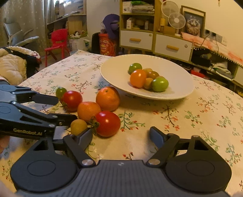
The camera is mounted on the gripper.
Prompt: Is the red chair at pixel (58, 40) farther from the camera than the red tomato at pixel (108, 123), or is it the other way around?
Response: The more distant is the red chair.

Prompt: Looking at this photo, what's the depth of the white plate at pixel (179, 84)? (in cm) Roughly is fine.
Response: Close to 22 cm.

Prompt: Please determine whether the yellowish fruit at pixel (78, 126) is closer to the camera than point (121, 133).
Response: Yes.

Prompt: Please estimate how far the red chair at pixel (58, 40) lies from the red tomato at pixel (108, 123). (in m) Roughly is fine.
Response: Roughly 1.77 m.

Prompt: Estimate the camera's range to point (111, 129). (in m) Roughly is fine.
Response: That's 0.14 m.

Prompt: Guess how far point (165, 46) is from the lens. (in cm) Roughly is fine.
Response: Around 94 cm.

